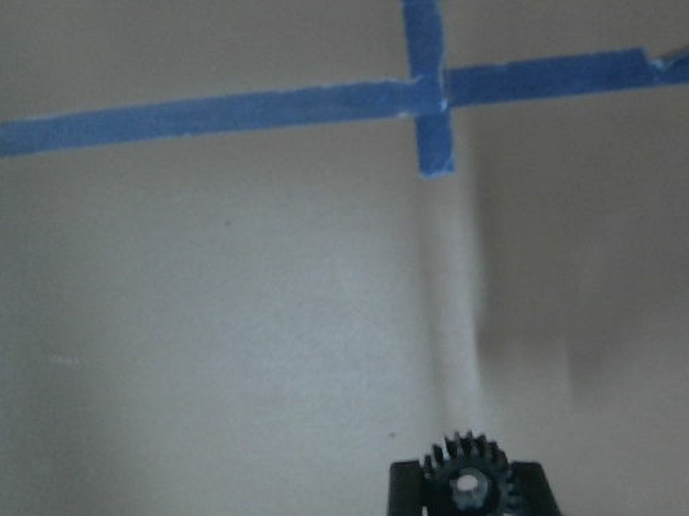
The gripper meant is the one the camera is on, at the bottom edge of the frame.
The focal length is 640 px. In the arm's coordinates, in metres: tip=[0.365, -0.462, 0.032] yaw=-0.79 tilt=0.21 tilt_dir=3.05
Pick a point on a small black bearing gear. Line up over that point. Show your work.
Small black bearing gear: pixel (468, 478)
Spot straight below the gripper: (466, 507)
Gap right in the picture: about 0.001 m
Gap up in the picture: about 0.014 m
Picture right, in the arm's axes = (cos(yaw), sin(yaw)) = (cos(-0.79), sin(-0.79)) = (0.704, -0.710)
Picture up, in the arm's axes = (-sin(yaw), cos(yaw)) = (0.710, 0.704)
Move = gap right * picture right + gap up * picture up = 0.001 * (0.704, -0.710) + 0.014 * (0.710, 0.704) = (0.011, 0.009) m
New position = tip + move = (0.365, -0.462) + (0.011, 0.009) = (0.376, -0.453) m
Distance to move = sqrt(0.011^2 + 0.009^2) = 0.014 m
Lined up to begin with (within 0.02 m)? 0.014 < 0.02, so yes
